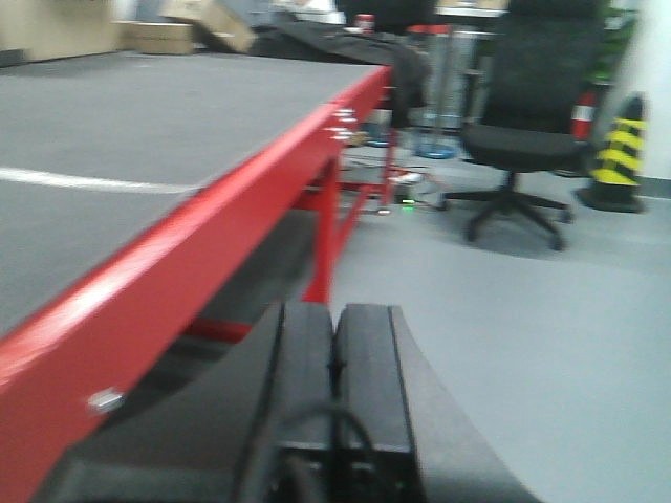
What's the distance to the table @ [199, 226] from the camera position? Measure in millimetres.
496 millimetres
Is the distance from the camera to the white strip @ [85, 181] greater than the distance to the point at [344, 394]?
Yes
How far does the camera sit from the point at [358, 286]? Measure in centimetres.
237.4 centimetres
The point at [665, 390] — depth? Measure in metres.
1.784 metres
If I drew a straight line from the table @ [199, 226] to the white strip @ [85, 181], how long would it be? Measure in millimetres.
188 millimetres
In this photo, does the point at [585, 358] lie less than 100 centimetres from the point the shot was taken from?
No
